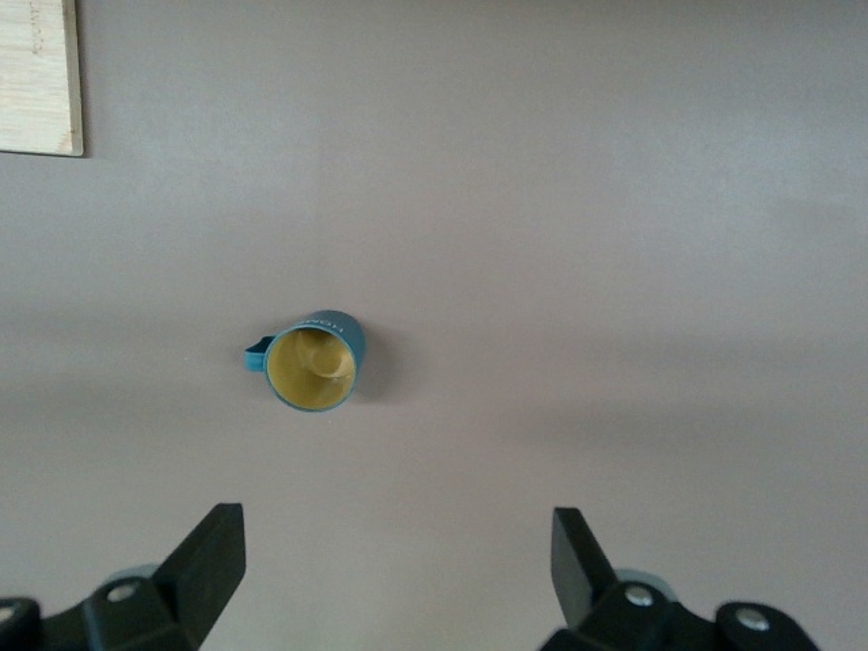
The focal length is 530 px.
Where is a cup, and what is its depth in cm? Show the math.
Location: (308, 362)
Endpoints: (269, 387), (364, 339)
Span in the image = √((364 − 269)² + (387 − 339)²) = 106 px
True span ≈ 10.2 cm
Distance = focal length × true span / span in the image = 530 × 10.2 / 106 = 51.0 cm
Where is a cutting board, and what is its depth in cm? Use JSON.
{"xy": [41, 91], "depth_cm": 50.9}
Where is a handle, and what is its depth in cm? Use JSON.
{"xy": [254, 356], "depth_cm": 47.9}
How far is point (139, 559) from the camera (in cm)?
61.6
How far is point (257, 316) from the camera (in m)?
0.558
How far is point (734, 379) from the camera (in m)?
0.562
